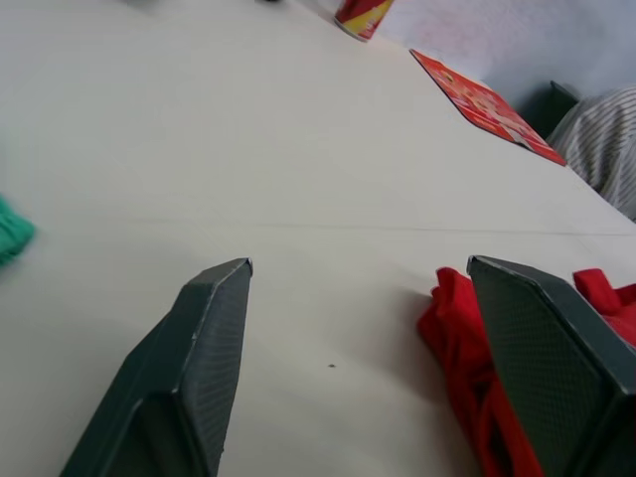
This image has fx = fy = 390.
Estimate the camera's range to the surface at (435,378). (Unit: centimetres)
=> approx. 16.6 centimetres
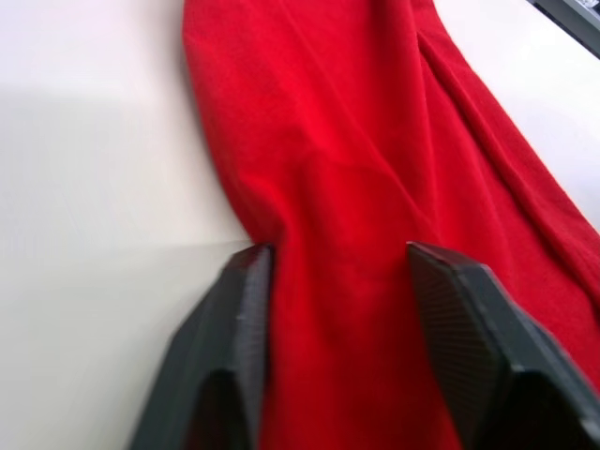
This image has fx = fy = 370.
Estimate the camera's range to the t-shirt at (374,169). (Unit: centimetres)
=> approx. 11.4 centimetres
